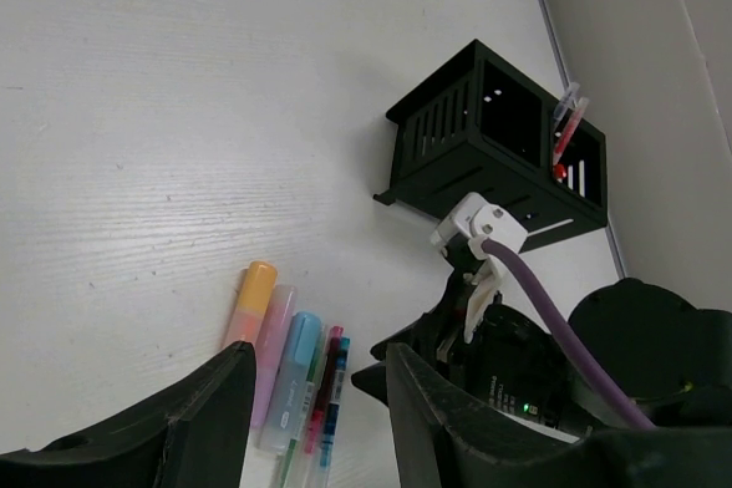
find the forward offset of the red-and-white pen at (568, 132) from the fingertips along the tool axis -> 12.7 inches.
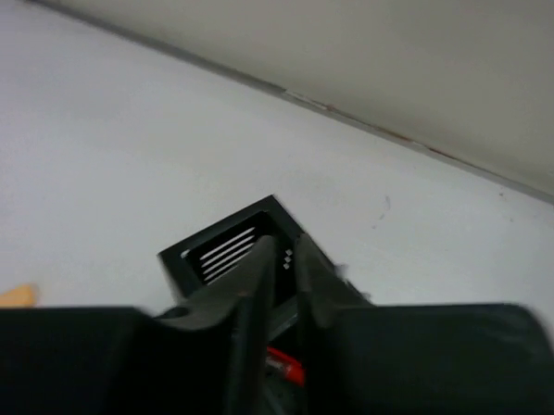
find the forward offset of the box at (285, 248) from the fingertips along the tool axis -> 2.9 inches.
